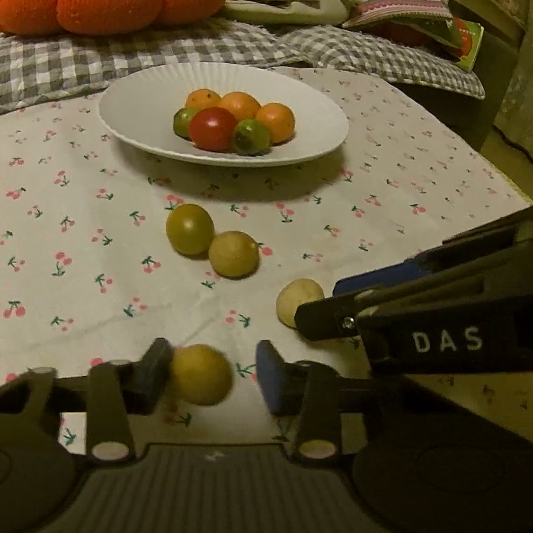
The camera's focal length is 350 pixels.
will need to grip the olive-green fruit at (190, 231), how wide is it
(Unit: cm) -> about 2.8 cm
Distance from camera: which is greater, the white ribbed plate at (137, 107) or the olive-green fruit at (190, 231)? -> the white ribbed plate
